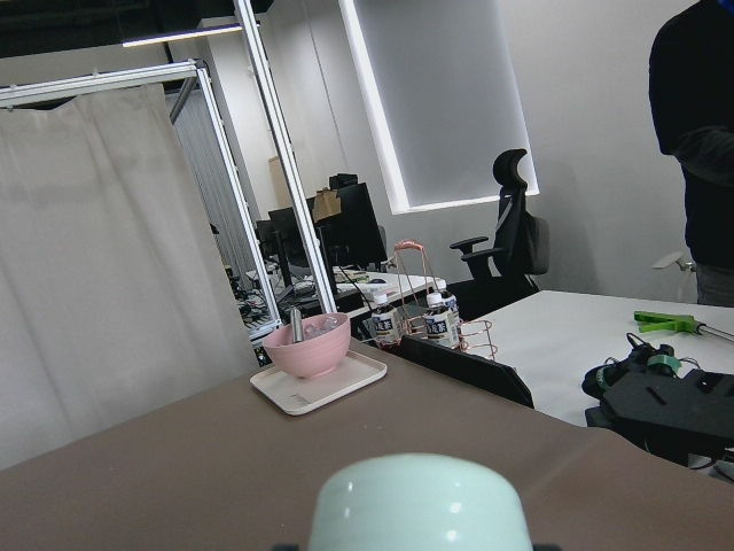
Between the surface at 561,373 and the surface at 178,489, the one more in the foreground is the surface at 178,489.
Of the surface at 679,156 and the surface at 20,198, the camera is closer to the surface at 679,156.
Relative to the camera, the surface at 157,332 sits at a depth of 1.762 m.
The camera is separated from the surface at 548,374 by 1.092 m.
Relative to the camera, the surface at 194,401 sits at a depth of 1.196 m.
The straight-line distance between the surface at 157,332 and the surface at 178,489 is 1.046 m.
Straight-line distance, the surface at 679,156 to the surface at 20,198: 1.823 m.
